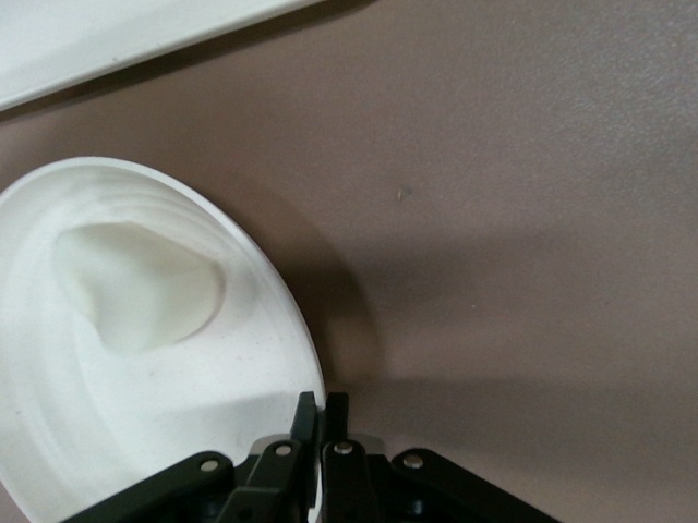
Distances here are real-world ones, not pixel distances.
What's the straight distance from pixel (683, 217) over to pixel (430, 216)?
approx 7.3 cm
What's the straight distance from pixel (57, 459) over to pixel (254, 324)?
approx 13.2 cm
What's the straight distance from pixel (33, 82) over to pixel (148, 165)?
approx 7.4 cm
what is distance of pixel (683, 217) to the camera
The depth is 12.0 cm.
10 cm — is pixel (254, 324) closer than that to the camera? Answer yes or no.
no
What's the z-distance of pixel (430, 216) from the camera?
14.6 cm or so.
